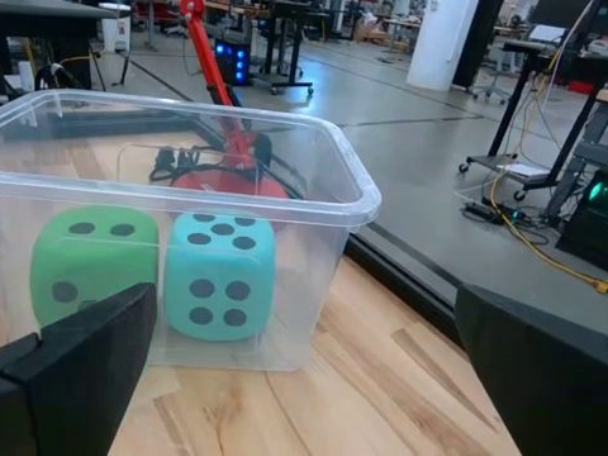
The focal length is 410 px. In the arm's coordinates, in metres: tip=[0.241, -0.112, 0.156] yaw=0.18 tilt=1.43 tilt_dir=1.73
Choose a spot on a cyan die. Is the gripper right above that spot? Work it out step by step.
Cyan die: pixel (219, 260)
Going straight down, the gripper lands: below the image
Error right in the image ≈ -0.031 m
Error up in the image ≈ 0.115 m
Image right, in the arm's axes = (cos(yaw), sin(yaw)) = (cos(0.18), sin(0.18)) = (0.984, 0.179)
Image up, in the arm's axes = (-sin(yaw), cos(yaw)) = (-0.179, 0.984)
Move = error right × image right + error up × image up = -0.031 × (0.984, 0.179) + 0.115 × (-0.179, 0.984) = (-0.051, 0.108) m
Goal = tip + move = (0.241, -0.112) + (-0.051, 0.108) = (0.190, -0.004) m
Distance to move = √((-0.051)² + 0.108²) = 0.119 m
Lined up (within 0.02 m)? 0.119 ≥ 0.02, so no
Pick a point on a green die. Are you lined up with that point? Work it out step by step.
Green die: pixel (95, 251)
Going straight down, the gripper lands: below the image
Error right in the image ≈ -0.102 m
Error up in the image ≈ 0.113 m
Image right, in the arm's axes = (cos(yaw), sin(yaw)) = (cos(0.18), sin(0.18)) = (0.984, 0.179)
Image up, in the arm's axes = (-sin(yaw), cos(yaw)) = (-0.179, 0.984)
Move = error right × image right + error up × image up = -0.102 × (0.984, 0.179) + 0.113 × (-0.179, 0.984) = (-0.121, 0.093) m
Goal = tip + move = (0.241, -0.112) + (-0.121, 0.093) = (0.120, -0.019) m
Distance to move = √((-0.121)² + 0.093²) = 0.153 m
Lined up (within 0.02 m)? 0.153 ≥ 0.02, so no
